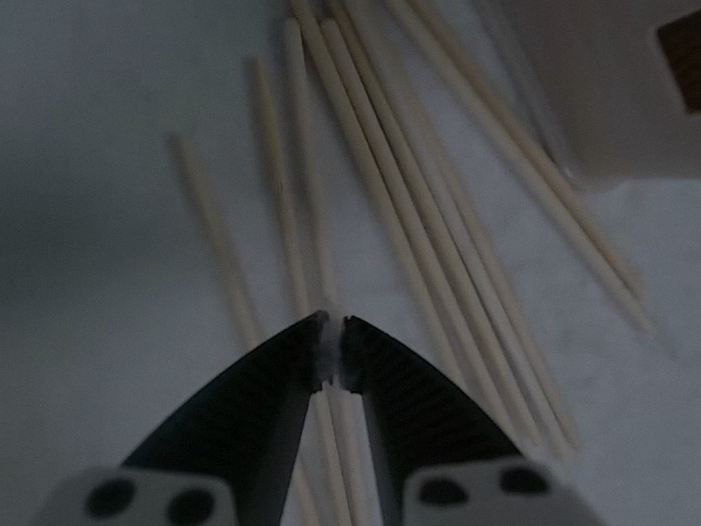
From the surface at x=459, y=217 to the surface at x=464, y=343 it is 4.8 cm.
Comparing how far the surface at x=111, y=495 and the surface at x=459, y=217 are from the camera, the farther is the surface at x=459, y=217.
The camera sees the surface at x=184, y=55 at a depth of 17.4 cm.
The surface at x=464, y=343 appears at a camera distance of 18.3 cm.
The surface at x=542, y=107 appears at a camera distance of 18.9 cm.
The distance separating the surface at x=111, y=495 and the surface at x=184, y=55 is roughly 14.9 cm.
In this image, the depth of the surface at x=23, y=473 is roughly 17.8 cm.
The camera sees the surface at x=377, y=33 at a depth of 17.6 cm.
